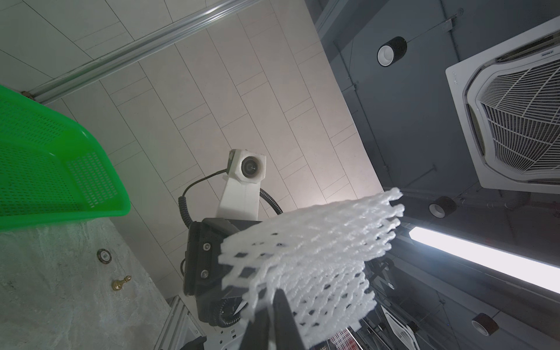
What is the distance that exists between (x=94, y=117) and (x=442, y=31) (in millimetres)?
2491

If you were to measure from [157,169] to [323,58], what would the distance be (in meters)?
0.703

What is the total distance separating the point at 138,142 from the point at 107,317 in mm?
461

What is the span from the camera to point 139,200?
2.141 feet

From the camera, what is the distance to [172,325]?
1.888 feet

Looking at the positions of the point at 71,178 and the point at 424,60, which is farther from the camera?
the point at 424,60

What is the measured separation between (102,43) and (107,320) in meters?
0.652

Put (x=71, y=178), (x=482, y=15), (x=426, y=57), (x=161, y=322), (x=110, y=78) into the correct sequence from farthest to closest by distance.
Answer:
(x=426, y=57) → (x=482, y=15) → (x=110, y=78) → (x=161, y=322) → (x=71, y=178)

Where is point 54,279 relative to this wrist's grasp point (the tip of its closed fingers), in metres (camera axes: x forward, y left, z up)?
(0.266, 0.405, -0.116)

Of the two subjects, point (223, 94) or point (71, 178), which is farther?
point (223, 94)

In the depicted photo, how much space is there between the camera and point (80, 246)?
448mm

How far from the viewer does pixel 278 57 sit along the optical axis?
70.0 cm

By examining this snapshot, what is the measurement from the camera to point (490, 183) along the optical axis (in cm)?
138.1

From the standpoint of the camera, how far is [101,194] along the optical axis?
521 millimetres

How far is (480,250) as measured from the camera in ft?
1.788

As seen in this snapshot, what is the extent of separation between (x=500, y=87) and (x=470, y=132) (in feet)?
1.033

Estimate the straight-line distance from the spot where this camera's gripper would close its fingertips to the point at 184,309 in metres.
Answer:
0.746

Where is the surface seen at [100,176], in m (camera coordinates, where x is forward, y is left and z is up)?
(0.526, 0.463, 0.019)

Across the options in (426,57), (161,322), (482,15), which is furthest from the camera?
(426,57)

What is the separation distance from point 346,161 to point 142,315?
2.626 feet

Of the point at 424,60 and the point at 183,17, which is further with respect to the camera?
the point at 424,60

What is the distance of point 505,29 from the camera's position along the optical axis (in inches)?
54.00

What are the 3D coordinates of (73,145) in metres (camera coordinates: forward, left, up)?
(0.504, 0.514, 0.094)

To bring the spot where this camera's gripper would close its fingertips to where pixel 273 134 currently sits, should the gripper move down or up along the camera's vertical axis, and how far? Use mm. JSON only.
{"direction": "up", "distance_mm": 218}

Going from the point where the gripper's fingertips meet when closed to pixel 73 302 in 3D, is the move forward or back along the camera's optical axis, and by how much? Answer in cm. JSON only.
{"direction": "forward", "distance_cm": 27.7}

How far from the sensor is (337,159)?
77.5 centimetres

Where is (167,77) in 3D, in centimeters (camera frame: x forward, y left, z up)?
(63.9, 34.1, 32.7)
